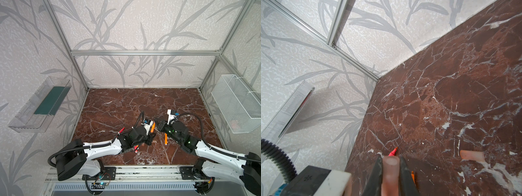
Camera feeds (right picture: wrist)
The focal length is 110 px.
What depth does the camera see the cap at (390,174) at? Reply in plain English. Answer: It's 0.071 meters away.
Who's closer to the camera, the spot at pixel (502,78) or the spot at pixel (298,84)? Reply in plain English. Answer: The spot at pixel (502,78) is closer.
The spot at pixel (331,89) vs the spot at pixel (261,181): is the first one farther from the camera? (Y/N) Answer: Y.
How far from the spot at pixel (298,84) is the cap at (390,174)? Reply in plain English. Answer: Around 0.745 meters, point to point.
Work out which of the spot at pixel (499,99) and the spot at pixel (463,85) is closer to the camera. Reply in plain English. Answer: The nearer one is the spot at pixel (499,99).
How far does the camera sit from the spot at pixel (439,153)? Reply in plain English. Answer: Looks like 0.266 meters.
